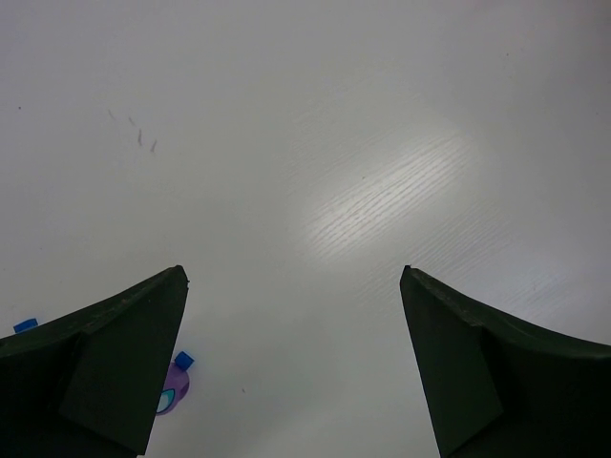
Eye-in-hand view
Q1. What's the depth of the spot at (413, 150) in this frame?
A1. 15.5 inches from the camera.

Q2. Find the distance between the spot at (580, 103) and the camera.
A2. I'd say 16.1 inches.

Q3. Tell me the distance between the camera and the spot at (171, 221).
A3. It's 14.8 inches away.

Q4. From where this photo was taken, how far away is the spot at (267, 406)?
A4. It's about 14.1 inches away.

